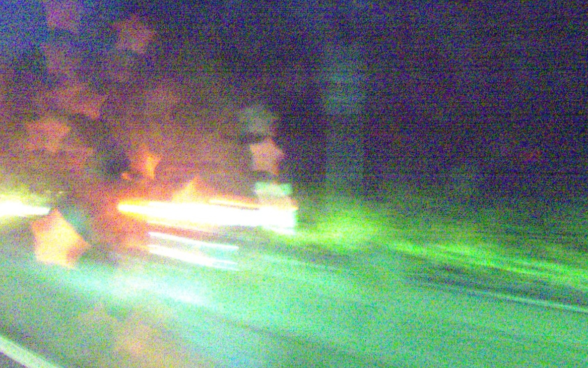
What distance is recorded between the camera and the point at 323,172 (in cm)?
1380

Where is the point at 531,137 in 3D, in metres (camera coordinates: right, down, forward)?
(5.34, -1.03, 11.24)

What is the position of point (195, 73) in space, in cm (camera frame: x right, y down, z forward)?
(-341, -373, 1727)

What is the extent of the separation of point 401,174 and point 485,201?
2.32 m

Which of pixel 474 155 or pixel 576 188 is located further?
pixel 474 155

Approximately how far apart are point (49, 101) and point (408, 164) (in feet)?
75.5

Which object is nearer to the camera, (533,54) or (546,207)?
(546,207)

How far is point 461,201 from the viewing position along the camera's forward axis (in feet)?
33.9

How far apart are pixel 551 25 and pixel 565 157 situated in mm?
2636

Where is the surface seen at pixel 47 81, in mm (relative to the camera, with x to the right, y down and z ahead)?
(-16446, -6650, 33170)

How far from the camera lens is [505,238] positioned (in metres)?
8.73

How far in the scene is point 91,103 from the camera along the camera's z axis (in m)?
23.6

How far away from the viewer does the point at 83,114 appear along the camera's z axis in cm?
2492

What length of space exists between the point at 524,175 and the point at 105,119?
777 inches

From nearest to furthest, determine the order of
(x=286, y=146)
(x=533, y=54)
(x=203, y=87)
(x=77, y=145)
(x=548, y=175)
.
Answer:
1. (x=548, y=175)
2. (x=533, y=54)
3. (x=286, y=146)
4. (x=203, y=87)
5. (x=77, y=145)

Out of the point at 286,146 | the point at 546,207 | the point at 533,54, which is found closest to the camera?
the point at 546,207

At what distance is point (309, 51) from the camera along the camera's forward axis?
15679mm

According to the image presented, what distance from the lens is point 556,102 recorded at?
37.6 feet

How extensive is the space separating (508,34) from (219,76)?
9331 mm

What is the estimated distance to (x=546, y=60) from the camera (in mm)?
11355

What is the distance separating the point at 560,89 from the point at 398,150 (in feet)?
12.9

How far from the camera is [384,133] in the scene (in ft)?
40.2

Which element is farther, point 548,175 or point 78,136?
point 78,136
